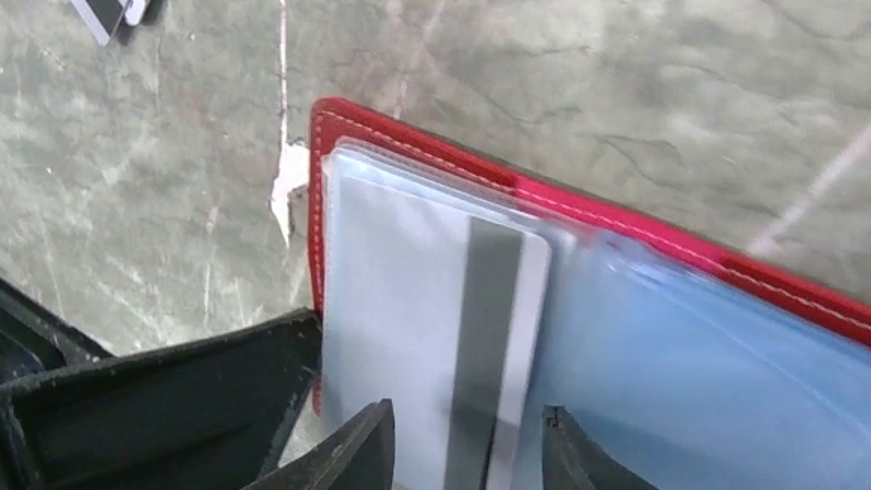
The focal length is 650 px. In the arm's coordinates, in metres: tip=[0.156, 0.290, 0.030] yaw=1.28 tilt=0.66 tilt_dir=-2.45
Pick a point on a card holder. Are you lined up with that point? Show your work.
Card holder: pixel (772, 382)
Where the gripper would land, going straight down: (493, 390)
Error right in the picture ≈ 0.059 m
Error up in the picture ≈ 0.021 m
Picture right, in the arm's axes = (cos(yaw), sin(yaw)) = (cos(1.28), sin(1.28)) = (0.287, 0.958)
Picture up, in the arm's axes = (-sin(yaw), cos(yaw)) = (-0.958, 0.287)
Move = error right × picture right + error up × picture up = 0.059 × (0.287, 0.958) + 0.021 × (-0.958, 0.287) = (-0.003, 0.063) m
Goal = tip + move = (0.156, 0.290) + (-0.003, 0.063) = (0.153, 0.353) m
Distance to move = √((-0.003)² + 0.063²) = 0.063 m
Lined up (within 0.02 m)? 0.063 ≥ 0.02, so no
